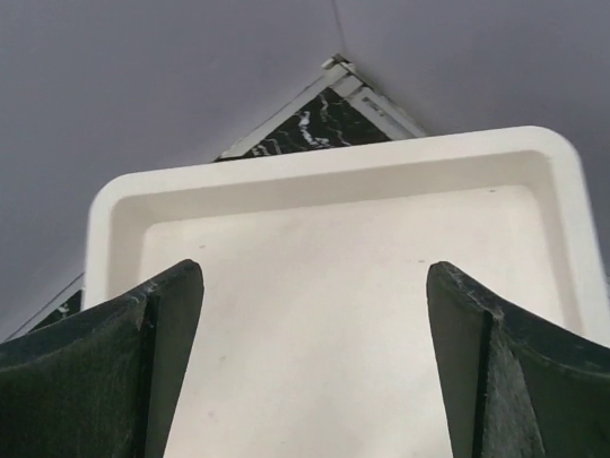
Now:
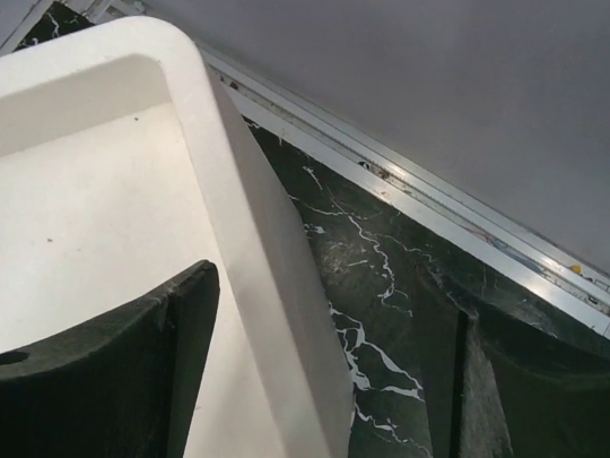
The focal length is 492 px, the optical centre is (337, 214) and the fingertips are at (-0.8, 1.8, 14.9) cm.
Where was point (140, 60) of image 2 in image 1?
[532, 154]
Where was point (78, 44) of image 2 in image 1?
[484, 137]
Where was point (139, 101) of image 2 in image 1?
[499, 179]
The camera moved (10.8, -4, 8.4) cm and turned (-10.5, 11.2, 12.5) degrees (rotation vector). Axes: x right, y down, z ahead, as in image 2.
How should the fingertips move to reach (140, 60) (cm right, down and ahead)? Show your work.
Same point in image 1: (532, 154)
Lens distortion: small
With the camera's turn undone = (532, 154) rotated by (10.5, -11.2, -12.5) degrees = (407, 35)
Parallax in x = 407 - 140 = 267 px
Pixels from centre = 407 - 337 = 70 px
Depth = (focal length * move right - pixels from centre * move ahead) / parallax = (492 * 10.8 - 70 * 8.4) / 267 = (5313.6 - 588) / 267 = 4725.6 / 267 = 17.7 cm
Right of the camera = (x - centre x) * depth / focal length = (140 - 337) * 17.7 / 492 = -7.1 cm
Down from the camera = (y - centre y) * depth / focal length = (60 - 214) * 17.7 / 492 = -5.5 cm
Offset = (right, down, depth) - fingertips = (-7.1, -5.5, 17.7) - (-0.8, 1.8, 14.9) = (-6.3, -7.3, 2.8) cm
Between the fingers? no
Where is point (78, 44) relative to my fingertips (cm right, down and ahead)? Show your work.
Same point in image 1: (484, 137)
Lens distortion: small
With the camera's turn undone = (484, 137) rotated by (10.5, -11.2, -12.5) degrees = (359, 25)
Parallax in x = 359 - 78 = 281 px
Pixels from centre = 359 - 337 = 22 px
Depth = (focal length * move right - pixels from centre * move ahead) / parallax = (492 * 10.8 - 22 * 8.4) / 281 = (5313.6 - 184.8) / 281 = 5128.8 / 281 = 18.3 cm
Right of the camera: about -9.8 cm
Down from the camera: about -6.4 cm
Offset = (right, down, depth) - fingertips = (-9.8, -6.4, 18.3) - (-0.8, 1.8, 14.9) = (-9.0, -8.2, 3.4) cm
Between the fingers? no
